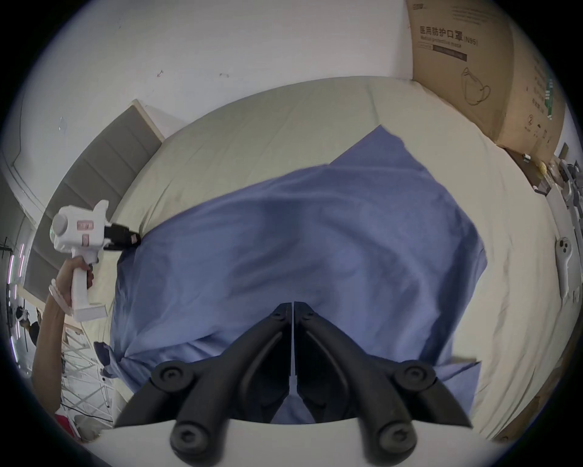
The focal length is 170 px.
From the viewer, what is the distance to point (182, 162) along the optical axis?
1.412ft

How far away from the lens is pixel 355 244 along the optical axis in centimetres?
17.6

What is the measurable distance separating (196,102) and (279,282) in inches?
41.45

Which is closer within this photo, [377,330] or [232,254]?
[377,330]

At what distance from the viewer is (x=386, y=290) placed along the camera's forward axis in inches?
5.71

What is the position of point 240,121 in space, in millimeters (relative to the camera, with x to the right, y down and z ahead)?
(-161, -358, 460)

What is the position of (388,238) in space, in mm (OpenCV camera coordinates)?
(105, 5, 167)

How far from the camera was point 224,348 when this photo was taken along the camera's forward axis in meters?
0.15

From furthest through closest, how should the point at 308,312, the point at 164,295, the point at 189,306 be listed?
the point at 164,295
the point at 189,306
the point at 308,312

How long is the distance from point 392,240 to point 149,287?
0.37 m

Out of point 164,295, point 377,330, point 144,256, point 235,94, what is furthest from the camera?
point 235,94

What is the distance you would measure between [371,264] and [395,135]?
259 mm

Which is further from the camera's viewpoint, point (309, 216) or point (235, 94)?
point (235, 94)

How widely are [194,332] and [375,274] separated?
0.22 m

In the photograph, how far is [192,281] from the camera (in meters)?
0.21

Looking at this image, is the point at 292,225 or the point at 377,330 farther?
the point at 292,225

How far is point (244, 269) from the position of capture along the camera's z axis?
19.4 centimetres

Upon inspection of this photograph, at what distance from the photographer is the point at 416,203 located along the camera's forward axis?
0.18 metres

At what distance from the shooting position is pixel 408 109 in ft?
0.98

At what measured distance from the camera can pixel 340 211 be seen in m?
0.20

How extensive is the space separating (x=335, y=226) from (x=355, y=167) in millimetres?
105

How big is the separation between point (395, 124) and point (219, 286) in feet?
1.41

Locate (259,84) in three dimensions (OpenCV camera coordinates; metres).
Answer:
(-0.154, -0.728, 0.623)
